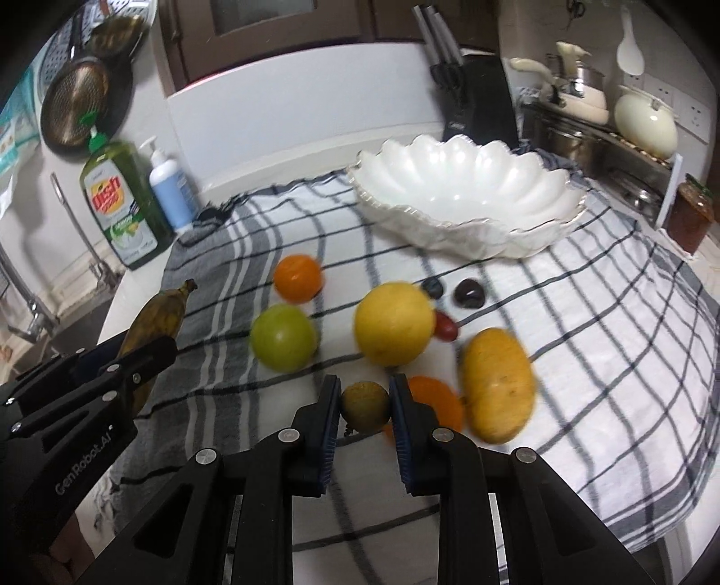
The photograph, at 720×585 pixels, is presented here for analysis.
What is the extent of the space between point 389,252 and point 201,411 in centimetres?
23.4

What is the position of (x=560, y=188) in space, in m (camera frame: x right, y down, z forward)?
(0.252, -0.155, 0.265)

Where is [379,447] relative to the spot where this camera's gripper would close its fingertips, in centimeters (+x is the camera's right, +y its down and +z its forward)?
(0.8, 5.1, 3.1)

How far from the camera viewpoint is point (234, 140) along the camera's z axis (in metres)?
0.392

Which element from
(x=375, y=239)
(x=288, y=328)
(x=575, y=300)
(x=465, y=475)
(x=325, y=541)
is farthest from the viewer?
(x=375, y=239)

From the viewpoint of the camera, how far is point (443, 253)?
0.277 meters

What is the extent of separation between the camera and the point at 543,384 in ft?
0.556

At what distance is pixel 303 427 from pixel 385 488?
99 mm

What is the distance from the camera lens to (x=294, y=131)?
424mm

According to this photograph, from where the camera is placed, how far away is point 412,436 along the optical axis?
2.93 inches

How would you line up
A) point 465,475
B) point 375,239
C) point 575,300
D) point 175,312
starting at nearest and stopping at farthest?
1. point 465,475
2. point 175,312
3. point 575,300
4. point 375,239

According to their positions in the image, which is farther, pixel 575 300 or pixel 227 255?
pixel 227 255

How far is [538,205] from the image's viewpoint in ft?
0.977

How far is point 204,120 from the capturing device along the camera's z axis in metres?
0.340

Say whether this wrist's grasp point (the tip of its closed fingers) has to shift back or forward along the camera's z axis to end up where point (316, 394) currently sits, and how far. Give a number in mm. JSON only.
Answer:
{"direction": "forward", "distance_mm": 62}

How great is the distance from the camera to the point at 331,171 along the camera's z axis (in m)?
0.476

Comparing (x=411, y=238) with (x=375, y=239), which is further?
(x=375, y=239)

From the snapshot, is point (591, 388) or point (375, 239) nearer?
point (591, 388)

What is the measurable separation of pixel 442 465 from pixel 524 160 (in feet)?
1.386

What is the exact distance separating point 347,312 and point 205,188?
1.344ft

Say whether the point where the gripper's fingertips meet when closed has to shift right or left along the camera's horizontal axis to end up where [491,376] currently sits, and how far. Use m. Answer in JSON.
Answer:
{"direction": "right", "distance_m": 0.074}

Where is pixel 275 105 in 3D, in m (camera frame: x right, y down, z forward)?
(-0.157, -0.360, 0.375)

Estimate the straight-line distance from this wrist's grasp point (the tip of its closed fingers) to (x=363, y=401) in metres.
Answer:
0.024

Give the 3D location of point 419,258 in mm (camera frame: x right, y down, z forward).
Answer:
(56, -52, 277)

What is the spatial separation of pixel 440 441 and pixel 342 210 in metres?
0.341

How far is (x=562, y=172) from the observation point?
10.36 inches

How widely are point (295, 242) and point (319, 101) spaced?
30.6 cm
